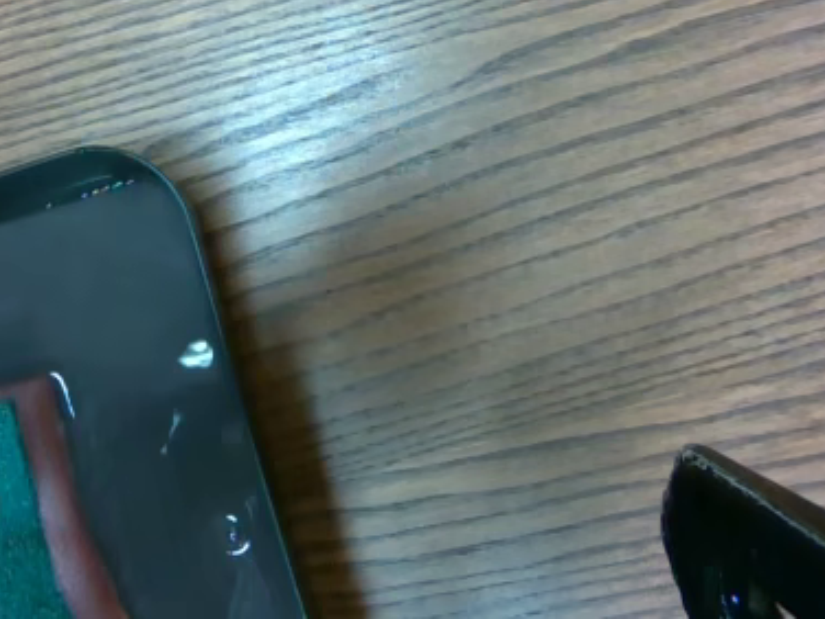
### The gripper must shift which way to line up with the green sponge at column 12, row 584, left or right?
left

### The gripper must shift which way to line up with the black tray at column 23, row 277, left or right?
left

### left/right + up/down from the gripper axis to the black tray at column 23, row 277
0.093 m to the left; 0.037 m down

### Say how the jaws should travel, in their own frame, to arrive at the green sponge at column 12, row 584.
0.088 m to the left; 0.106 m down; 0.067 m forward

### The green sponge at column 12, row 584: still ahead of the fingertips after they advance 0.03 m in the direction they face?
yes

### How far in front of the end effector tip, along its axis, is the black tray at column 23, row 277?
0.121 m

